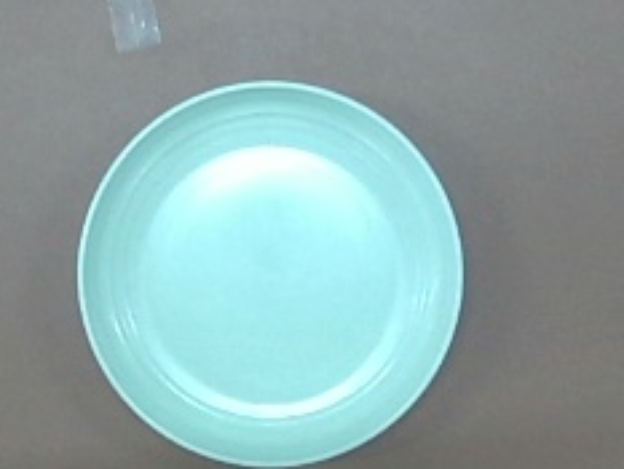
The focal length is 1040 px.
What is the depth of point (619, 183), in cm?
54.6
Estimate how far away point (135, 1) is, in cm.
54.5
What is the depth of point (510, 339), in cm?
55.5
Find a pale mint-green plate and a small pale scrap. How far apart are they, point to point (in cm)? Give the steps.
Pale mint-green plate: at (271, 258), depth ~ 55.2 cm
Small pale scrap: at (135, 22), depth ~ 54.7 cm
Difference in the image plane ~ 14.3 cm
Depth difference = 55.2 - 54.7 = 0.5 cm
Total distance = sqrt(difference in the image plane**2 + depth difference**2) = sqrt(14.3**2 + 0.5**2) = 14.3 cm
